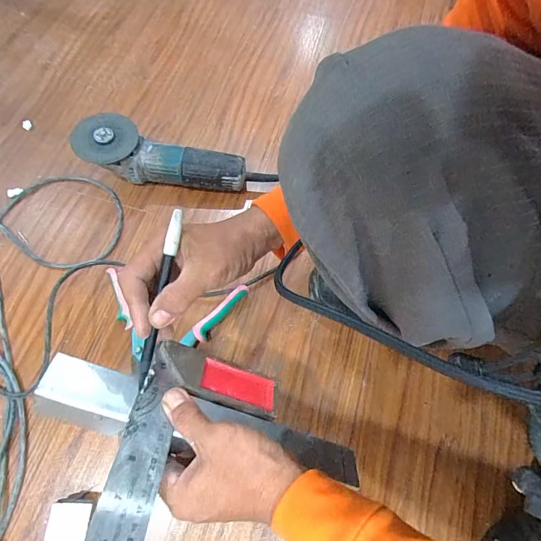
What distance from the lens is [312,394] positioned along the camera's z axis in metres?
0.52

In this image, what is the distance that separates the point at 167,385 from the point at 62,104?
634 millimetres

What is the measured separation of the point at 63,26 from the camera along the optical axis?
0.73 meters

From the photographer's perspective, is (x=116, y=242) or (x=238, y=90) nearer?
(x=116, y=242)

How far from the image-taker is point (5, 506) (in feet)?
1.47

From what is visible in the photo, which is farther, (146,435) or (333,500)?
(146,435)

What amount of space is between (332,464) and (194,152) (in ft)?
1.58

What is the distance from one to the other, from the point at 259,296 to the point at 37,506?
38.6 cm

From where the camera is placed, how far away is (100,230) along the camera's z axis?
0.59 metres

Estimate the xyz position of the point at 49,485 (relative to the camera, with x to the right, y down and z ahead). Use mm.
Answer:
(-277, 268, 462)

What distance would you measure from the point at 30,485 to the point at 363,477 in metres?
0.42

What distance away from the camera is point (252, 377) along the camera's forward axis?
35.6 centimetres

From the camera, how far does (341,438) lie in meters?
0.49

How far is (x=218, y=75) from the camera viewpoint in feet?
2.46

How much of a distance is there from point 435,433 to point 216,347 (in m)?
0.32

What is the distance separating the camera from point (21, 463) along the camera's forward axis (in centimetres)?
46.6

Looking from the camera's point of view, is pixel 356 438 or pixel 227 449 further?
pixel 356 438

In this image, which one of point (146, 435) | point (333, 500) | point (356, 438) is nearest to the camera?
point (333, 500)

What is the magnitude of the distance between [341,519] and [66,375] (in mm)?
221

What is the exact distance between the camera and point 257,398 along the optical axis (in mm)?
347

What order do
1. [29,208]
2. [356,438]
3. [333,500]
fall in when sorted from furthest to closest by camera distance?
1. [29,208]
2. [356,438]
3. [333,500]

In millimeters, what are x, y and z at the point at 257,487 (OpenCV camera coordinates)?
(-9, 149, 253)

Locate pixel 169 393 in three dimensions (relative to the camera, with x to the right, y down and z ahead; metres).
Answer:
(-0.083, 0.102, 0.304)
